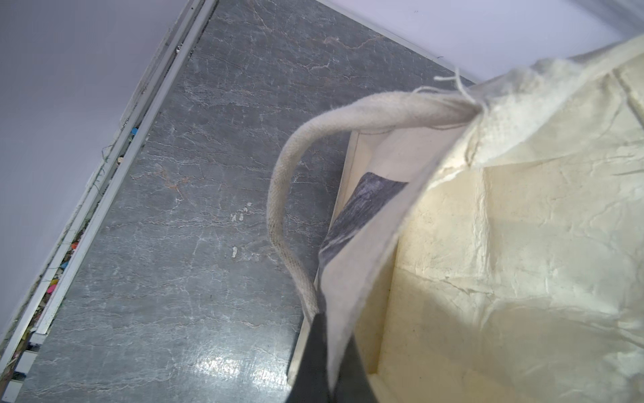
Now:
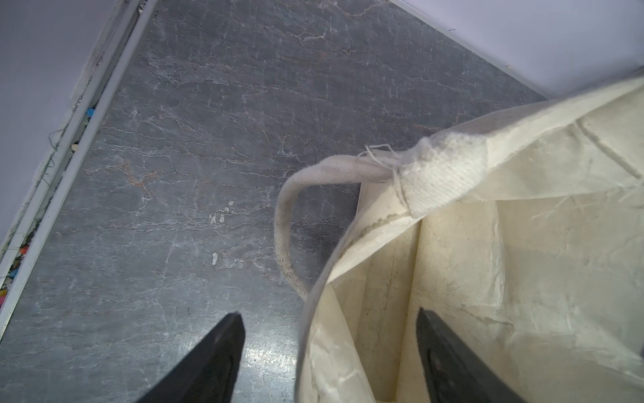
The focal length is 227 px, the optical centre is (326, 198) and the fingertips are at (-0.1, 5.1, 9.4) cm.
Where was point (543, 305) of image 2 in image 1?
[525, 271]
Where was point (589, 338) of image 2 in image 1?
[563, 297]
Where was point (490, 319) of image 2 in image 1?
[471, 289]
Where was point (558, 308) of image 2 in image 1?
[539, 272]
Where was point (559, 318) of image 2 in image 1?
[538, 281]
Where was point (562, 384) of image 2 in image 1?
[537, 339]
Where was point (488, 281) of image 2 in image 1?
[470, 253]
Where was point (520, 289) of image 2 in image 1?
[503, 258]
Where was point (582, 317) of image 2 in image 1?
[559, 279]
